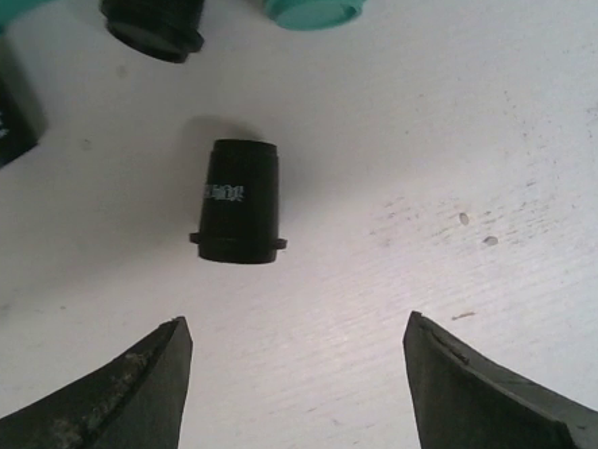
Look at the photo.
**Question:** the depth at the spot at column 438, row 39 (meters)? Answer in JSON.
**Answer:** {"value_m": 0.203}

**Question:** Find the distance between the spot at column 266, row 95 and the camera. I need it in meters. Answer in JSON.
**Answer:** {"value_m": 0.206}

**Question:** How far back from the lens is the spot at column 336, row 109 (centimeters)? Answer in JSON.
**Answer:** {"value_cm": 20.8}

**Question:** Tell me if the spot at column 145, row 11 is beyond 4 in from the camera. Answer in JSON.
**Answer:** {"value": true}

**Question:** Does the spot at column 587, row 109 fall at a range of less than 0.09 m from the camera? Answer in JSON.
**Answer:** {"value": false}

